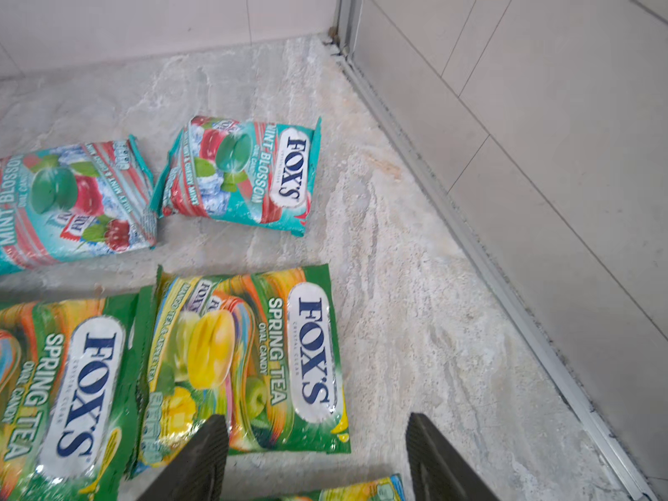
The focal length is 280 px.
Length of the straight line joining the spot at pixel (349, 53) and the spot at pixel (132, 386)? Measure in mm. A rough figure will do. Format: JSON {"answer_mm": 539}
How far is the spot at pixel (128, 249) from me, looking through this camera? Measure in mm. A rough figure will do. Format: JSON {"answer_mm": 235}
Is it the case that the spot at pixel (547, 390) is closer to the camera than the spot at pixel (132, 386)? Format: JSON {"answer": false}
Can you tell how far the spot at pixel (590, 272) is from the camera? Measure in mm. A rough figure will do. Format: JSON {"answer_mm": 277}
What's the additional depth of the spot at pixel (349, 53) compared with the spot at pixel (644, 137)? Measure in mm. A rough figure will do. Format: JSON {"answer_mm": 275}
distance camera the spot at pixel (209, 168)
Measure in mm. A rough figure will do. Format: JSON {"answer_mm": 258}
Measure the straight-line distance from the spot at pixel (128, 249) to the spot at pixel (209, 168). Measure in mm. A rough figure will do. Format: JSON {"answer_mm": 97}
